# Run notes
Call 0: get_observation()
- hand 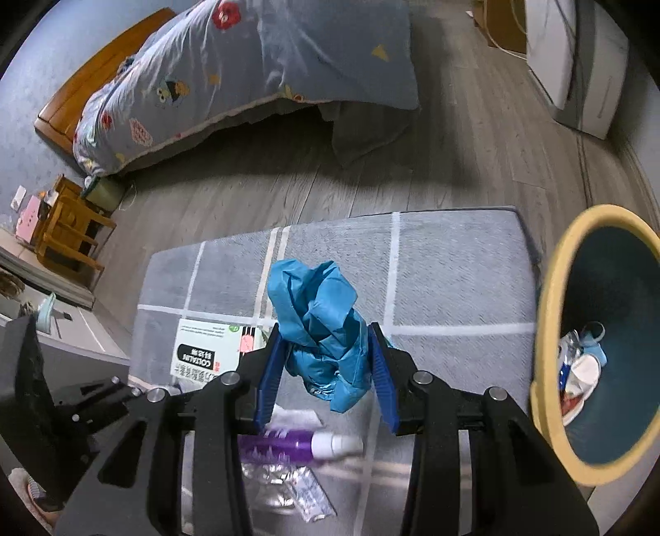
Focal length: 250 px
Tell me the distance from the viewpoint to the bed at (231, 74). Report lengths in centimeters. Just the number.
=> 41.8
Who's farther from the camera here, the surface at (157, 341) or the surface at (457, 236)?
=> surface at (157, 341)
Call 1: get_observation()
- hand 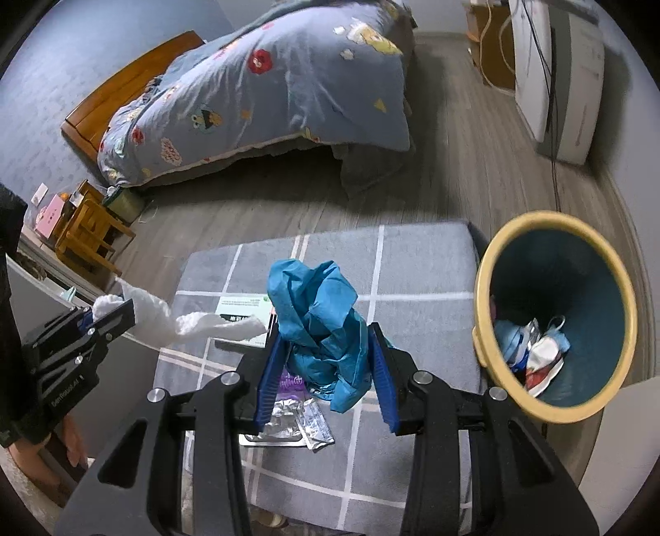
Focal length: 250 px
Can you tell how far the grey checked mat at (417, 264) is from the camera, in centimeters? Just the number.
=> 30.8
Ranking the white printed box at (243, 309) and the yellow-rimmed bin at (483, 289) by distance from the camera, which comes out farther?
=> white printed box
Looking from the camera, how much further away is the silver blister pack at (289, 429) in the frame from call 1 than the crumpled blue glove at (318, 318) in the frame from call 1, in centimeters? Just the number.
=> 15.5
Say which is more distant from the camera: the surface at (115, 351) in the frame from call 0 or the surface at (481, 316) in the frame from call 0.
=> surface at (115, 351) in the frame from call 0
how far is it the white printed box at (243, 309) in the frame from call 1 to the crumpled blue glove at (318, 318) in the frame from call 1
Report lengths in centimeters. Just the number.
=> 27.7
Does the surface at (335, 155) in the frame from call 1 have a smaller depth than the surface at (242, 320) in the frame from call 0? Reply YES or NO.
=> NO
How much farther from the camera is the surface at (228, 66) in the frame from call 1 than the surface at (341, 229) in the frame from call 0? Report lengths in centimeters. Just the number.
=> 25.9
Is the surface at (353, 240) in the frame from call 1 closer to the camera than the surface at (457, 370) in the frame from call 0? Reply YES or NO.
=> NO
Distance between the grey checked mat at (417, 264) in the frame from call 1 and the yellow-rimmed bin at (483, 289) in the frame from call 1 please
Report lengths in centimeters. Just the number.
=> 9.6
